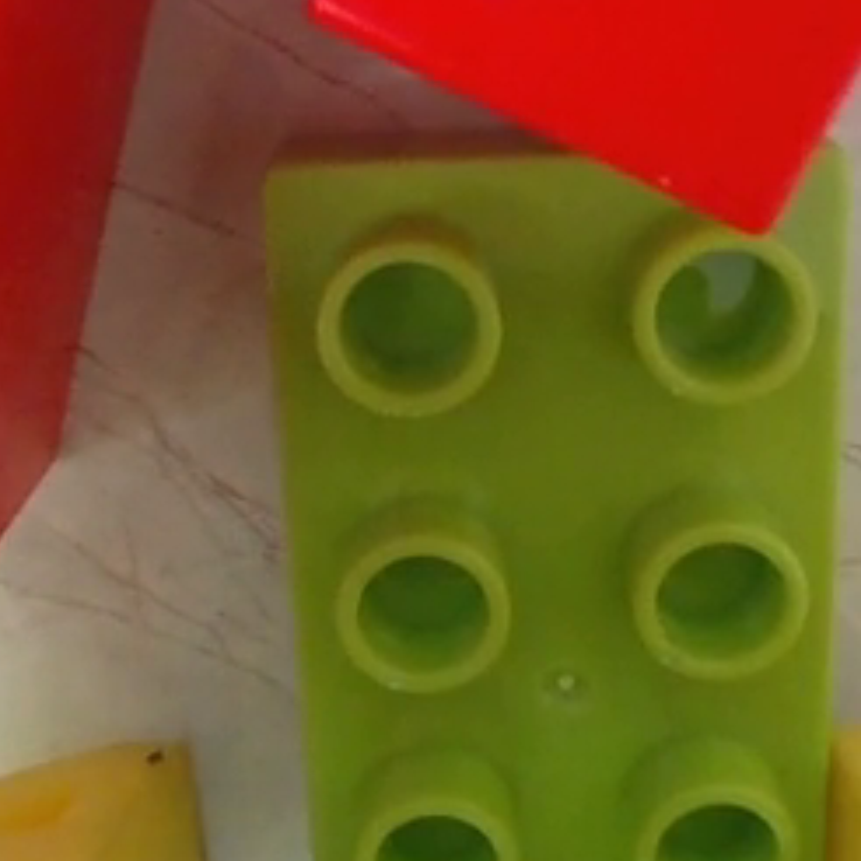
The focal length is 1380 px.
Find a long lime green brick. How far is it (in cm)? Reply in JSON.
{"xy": [565, 390], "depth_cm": 7.3}
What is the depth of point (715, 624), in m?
0.077
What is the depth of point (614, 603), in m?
0.077
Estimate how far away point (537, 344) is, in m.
0.073
